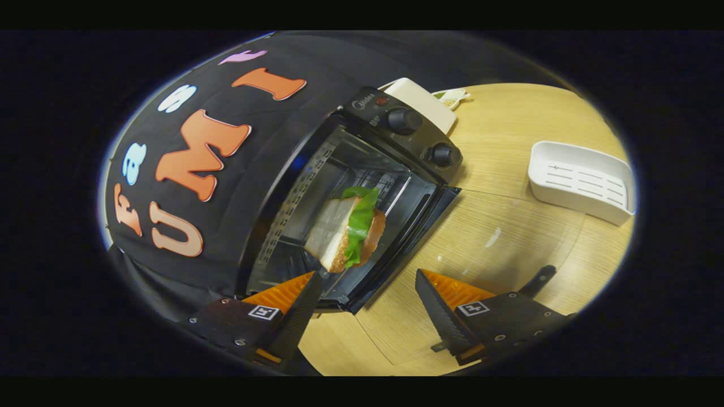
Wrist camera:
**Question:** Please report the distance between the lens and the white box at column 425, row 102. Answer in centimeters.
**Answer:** 23.8 cm

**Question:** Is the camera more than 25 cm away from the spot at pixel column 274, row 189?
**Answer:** Nope

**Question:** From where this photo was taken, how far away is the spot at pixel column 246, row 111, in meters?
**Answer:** 0.439 m

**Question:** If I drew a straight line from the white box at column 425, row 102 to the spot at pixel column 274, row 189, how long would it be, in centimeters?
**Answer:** 26.8 cm

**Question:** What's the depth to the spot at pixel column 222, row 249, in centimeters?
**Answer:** 57.9 cm

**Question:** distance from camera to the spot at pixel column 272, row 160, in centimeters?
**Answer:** 55.9 cm

